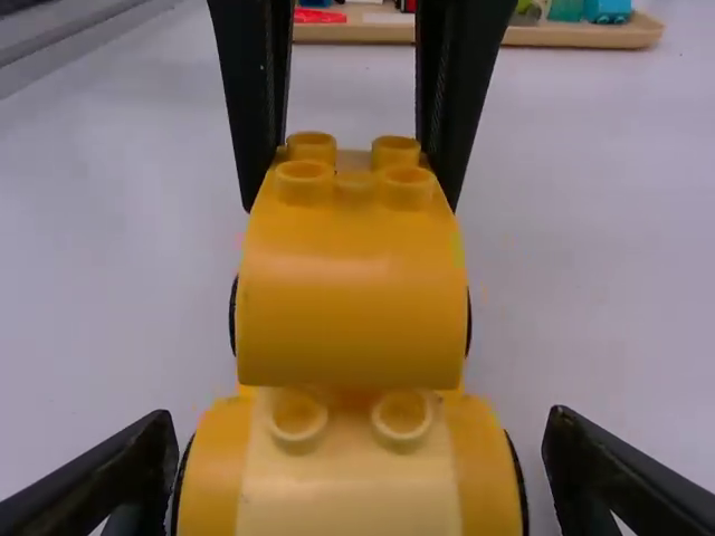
[request] The spot at pixel (545, 212) is it farther from camera than the spot at pixel (227, 511)? Reply YES or NO.
[reply] YES.
[request] What's the as-the-crow-flies distance from the spot at pixel (227, 511) to the spot at pixel (545, 212)?
[reply] About 6.6 in.
[request] What's the distance from my viewpoint to the spot at pixel (546, 493)?
[reply] About 3.9 in.
[request] Need the farther of the spot at pixel (527, 212) and the spot at pixel (390, 441) from the camera.
[reply] The spot at pixel (527, 212).
